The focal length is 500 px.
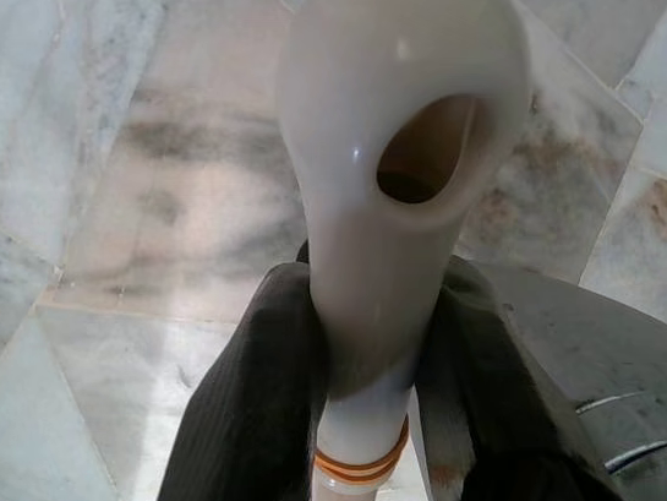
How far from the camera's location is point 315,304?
7.8 cm

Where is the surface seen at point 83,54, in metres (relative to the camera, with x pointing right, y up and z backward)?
(-0.305, 0.239, -0.607)

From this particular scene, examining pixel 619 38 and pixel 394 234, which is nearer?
pixel 394 234

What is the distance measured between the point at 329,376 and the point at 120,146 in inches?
24.34

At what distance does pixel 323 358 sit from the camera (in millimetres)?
77

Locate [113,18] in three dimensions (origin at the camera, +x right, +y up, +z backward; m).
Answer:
(-0.267, 0.280, -0.605)

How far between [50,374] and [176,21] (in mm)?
481

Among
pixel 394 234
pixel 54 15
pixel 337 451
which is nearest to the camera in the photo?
pixel 394 234

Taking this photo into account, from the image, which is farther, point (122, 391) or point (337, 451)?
point (122, 391)

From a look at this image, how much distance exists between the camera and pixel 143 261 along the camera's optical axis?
25.17 inches

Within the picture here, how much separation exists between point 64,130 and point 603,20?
70.8cm

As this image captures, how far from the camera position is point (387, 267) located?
2.65 inches

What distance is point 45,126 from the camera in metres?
0.61

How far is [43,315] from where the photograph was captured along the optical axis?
63.6cm

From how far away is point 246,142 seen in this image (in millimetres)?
635

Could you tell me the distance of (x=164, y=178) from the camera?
630mm

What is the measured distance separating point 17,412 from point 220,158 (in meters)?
0.43
